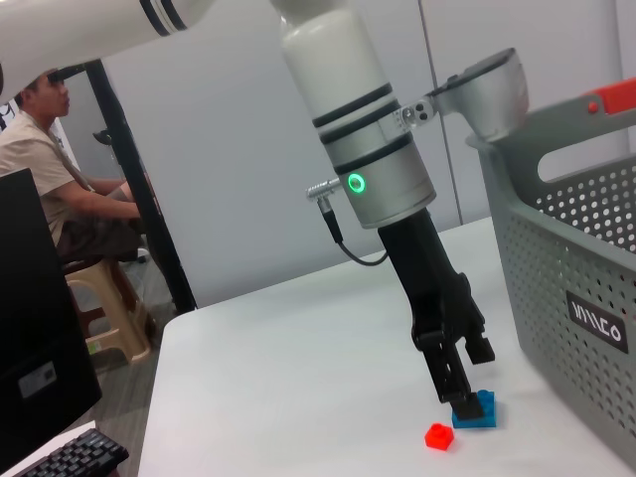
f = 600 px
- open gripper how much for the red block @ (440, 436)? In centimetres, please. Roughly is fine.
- ~2 centimetres
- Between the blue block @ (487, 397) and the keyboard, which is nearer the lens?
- the blue block
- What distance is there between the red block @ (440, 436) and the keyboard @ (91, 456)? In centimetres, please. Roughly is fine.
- ~61 centimetres
